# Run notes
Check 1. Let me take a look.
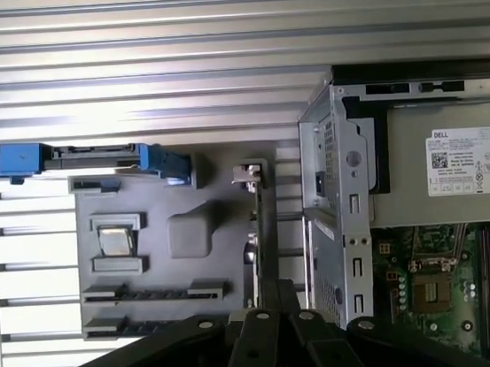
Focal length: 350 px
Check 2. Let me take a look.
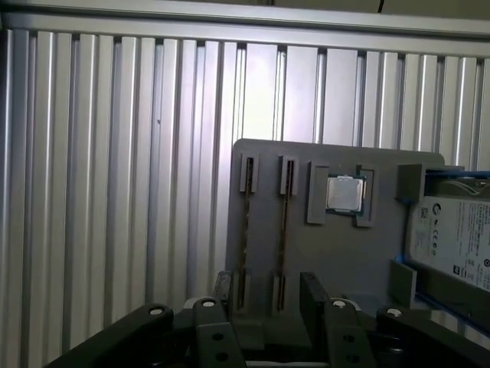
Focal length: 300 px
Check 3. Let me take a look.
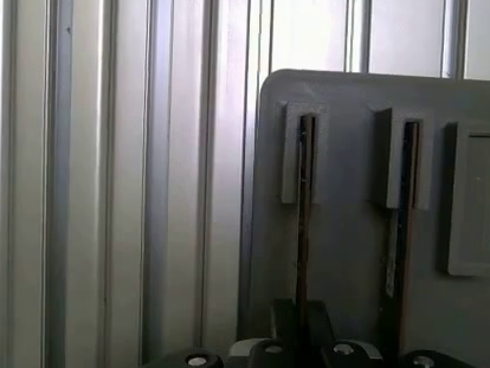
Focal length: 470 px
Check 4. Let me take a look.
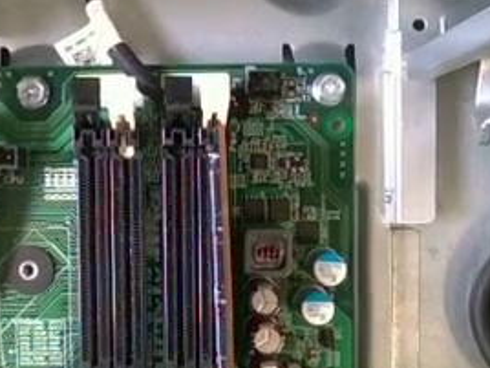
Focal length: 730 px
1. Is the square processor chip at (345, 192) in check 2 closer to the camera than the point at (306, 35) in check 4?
no
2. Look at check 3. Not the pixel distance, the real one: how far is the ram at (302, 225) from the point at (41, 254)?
approximately 10.5 cm
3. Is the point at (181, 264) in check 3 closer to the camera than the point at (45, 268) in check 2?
yes
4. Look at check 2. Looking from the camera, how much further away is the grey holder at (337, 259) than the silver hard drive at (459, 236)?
approximately 7.2 cm
